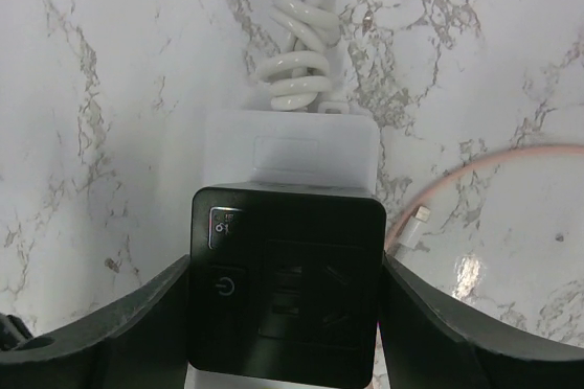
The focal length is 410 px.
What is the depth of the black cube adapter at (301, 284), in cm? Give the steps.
Physical size ≈ 5.6 cm
Opposite edges: (191, 276), (376, 291)
Apparent size = √((376 - 191)² + (291 - 276)²) = 186 px
Distance = focal length × physical size / apparent size = 410 × 5.6 / 186 = 12.3 cm
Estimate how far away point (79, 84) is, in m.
0.23
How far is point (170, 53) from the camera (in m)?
0.22
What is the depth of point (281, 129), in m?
0.20
